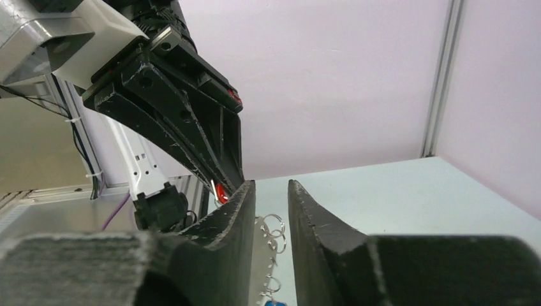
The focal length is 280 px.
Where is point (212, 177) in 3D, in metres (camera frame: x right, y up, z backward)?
(-0.044, -0.017, -0.203)

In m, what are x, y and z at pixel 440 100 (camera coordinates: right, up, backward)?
(0.501, 0.160, -0.813)

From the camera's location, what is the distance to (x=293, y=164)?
0.872 meters

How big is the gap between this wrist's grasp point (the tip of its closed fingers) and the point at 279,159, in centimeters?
70.9

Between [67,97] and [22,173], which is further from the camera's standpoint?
[22,173]

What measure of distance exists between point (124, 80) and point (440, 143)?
0.920m

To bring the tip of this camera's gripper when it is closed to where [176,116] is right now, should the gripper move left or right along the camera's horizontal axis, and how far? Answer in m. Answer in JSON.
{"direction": "left", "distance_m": 0.065}

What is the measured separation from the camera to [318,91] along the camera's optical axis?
78.2cm

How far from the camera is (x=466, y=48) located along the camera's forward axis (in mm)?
712

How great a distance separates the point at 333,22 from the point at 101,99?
2.201ft

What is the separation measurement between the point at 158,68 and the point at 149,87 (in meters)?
0.013

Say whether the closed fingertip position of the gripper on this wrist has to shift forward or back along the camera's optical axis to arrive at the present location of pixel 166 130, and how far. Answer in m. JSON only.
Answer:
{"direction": "forward", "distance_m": 0.042}

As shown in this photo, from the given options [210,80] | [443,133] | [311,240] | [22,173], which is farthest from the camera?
[22,173]

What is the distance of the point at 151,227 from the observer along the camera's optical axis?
1.532ft

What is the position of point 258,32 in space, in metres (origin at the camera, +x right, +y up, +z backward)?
(-0.037, 0.309, -0.693)

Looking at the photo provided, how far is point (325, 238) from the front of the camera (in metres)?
0.071

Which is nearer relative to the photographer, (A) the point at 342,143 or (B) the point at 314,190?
(B) the point at 314,190

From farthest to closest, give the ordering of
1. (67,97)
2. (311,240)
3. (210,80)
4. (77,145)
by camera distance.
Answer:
(77,145) > (67,97) > (210,80) > (311,240)

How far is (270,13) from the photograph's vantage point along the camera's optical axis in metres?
0.677

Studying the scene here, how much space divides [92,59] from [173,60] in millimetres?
48

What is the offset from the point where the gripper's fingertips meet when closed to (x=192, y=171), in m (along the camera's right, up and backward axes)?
(-0.058, 0.004, -0.053)

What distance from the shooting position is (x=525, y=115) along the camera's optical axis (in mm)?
588

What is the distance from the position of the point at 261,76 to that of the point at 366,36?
0.301 metres

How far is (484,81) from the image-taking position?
2.202 feet

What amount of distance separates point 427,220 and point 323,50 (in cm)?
48.9

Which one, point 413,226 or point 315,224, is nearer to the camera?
point 315,224

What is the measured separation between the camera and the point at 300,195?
0.377 ft
